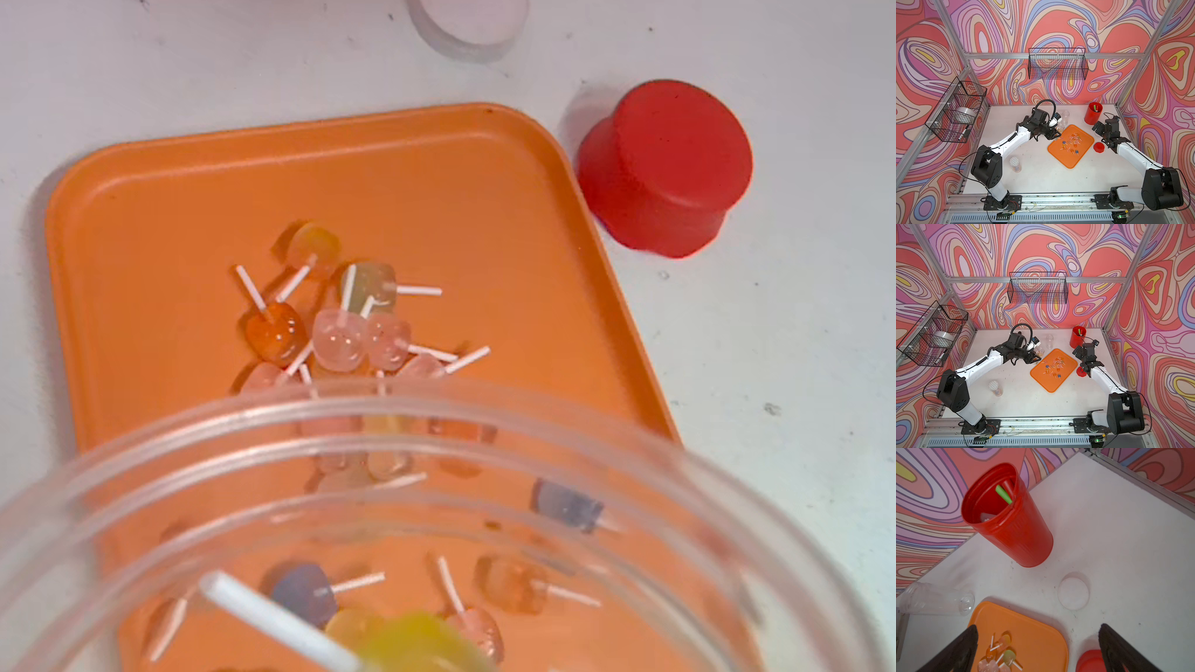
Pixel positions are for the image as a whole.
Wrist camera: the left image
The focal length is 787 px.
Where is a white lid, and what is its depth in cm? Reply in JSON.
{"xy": [466, 4], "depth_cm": 37.6}
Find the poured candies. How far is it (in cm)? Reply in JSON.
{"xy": [349, 325], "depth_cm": 29.8}
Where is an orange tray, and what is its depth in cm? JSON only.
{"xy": [176, 229], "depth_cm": 31.3}
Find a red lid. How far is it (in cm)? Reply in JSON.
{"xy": [661, 168], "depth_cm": 33.1}
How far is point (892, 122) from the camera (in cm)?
40.6
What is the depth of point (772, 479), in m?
0.322
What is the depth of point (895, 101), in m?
0.412
